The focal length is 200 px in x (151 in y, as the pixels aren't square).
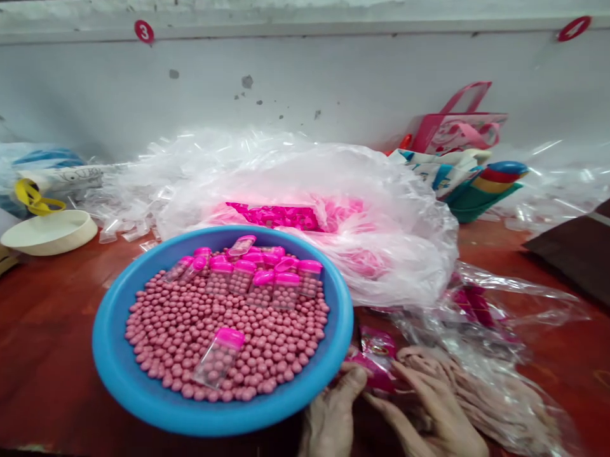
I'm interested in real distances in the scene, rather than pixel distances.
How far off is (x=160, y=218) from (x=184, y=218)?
0.168 feet

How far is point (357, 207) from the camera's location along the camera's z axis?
1.441ft

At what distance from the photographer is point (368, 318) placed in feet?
1.229

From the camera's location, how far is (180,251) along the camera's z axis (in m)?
0.335

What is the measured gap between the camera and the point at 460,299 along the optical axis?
0.408 metres

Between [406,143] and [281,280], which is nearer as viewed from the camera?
[281,280]

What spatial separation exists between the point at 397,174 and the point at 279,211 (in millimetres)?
272

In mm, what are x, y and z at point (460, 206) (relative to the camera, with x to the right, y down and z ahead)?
(402, -78, 642)

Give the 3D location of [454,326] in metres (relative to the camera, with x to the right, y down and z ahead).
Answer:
(0.210, 0.189, 0.348)

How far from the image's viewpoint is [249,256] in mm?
338

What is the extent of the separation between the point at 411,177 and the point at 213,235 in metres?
0.360

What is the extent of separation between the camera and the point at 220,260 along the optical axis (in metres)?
0.348

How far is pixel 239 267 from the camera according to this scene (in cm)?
32.1

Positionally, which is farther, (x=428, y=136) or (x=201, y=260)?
(x=428, y=136)

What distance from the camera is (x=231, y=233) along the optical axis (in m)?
0.367

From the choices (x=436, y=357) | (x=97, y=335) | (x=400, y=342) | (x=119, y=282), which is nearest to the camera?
(x=97, y=335)

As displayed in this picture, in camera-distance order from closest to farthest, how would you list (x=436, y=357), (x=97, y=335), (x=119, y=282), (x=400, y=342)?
(x=97, y=335) → (x=119, y=282) → (x=436, y=357) → (x=400, y=342)

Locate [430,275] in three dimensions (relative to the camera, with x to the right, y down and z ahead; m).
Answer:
(0.159, 0.082, 0.307)

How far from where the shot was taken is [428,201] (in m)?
0.374

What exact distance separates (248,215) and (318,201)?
6.48 inches

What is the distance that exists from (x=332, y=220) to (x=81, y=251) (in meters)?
0.605

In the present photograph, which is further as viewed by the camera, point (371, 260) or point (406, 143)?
point (406, 143)

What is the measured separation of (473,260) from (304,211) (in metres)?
0.410
